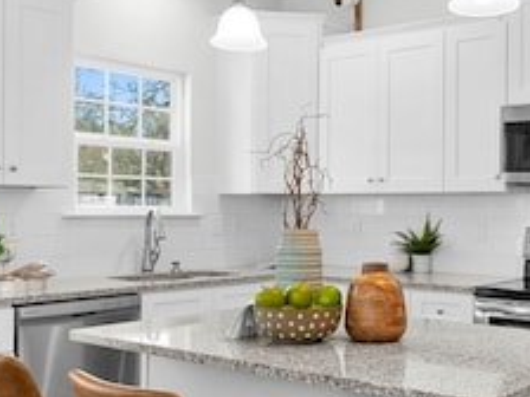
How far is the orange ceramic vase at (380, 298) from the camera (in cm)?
225.4
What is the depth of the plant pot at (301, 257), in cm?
233.2
